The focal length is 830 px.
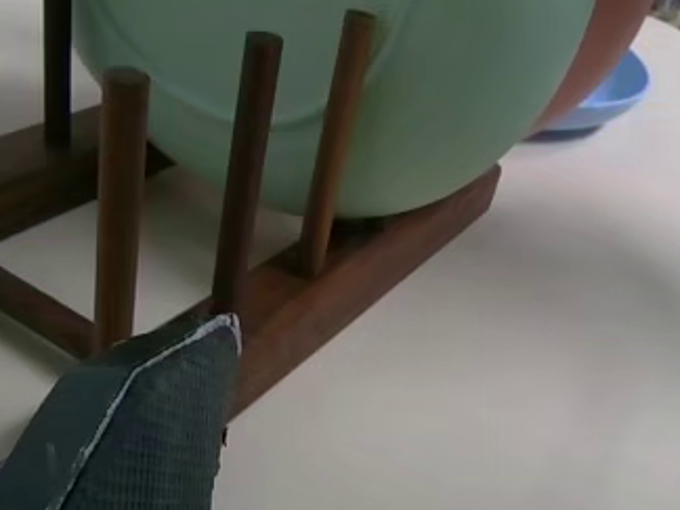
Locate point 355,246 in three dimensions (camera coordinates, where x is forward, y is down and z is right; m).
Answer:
(0.266, -0.003, 0.006)

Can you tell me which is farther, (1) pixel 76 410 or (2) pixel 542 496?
(2) pixel 542 496

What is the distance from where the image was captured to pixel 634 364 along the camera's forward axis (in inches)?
10.84

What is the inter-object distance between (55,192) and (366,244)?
10.1 centimetres

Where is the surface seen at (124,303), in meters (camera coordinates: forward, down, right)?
(0.194, 0.011, -0.048)

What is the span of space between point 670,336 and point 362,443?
0.440ft

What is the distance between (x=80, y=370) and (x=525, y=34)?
164 mm

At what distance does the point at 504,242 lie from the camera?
328 millimetres

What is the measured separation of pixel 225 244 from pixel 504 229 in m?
0.154

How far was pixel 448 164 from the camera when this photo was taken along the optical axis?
241 millimetres

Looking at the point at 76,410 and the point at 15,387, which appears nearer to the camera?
the point at 76,410

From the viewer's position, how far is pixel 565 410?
0.250 m

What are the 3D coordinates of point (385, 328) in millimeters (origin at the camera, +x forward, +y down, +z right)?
(270, 24, 15)

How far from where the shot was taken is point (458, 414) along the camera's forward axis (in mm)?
242

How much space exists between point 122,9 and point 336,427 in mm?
139

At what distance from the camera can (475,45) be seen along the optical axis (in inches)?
8.34

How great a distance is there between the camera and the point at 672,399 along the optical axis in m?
0.262

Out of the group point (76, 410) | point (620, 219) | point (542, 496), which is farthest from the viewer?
point (620, 219)

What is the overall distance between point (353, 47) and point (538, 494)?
0.129m

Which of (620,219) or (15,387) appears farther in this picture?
(620,219)

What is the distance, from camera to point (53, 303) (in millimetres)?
222

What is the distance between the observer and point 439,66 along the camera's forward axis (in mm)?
217

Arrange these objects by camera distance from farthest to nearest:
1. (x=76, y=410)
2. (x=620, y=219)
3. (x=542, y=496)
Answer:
1. (x=620, y=219)
2. (x=542, y=496)
3. (x=76, y=410)
